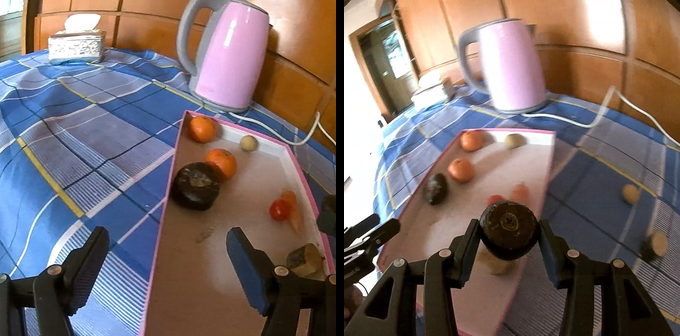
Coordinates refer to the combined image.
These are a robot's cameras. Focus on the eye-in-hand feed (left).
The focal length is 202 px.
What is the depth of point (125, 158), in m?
0.24
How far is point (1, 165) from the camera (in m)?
0.20
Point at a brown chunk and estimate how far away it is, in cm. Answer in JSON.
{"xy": [304, 260], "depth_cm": 15.1}
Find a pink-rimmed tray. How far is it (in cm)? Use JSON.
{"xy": [229, 214], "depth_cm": 20.6}
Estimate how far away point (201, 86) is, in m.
0.38
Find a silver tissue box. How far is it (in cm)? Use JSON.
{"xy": [76, 45], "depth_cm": 45.5}
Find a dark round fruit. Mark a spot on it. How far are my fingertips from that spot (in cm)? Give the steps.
Where the fingertips would meet: at (166, 227), depth ≈ 13.1 cm
Dark round fruit: at (196, 185), depth ≈ 19.2 cm
Ahead = object depth − fingertip depth = 19.2 − 13.1 = 6.1 cm
Right of the fingertips ≈ 2.8 cm
Down from the fingertips ≈ -2.4 cm
Total distance = √(ahead² + right² + down²) = √(6.1² + 2.8² + (-2.4)²) = 7.1 cm
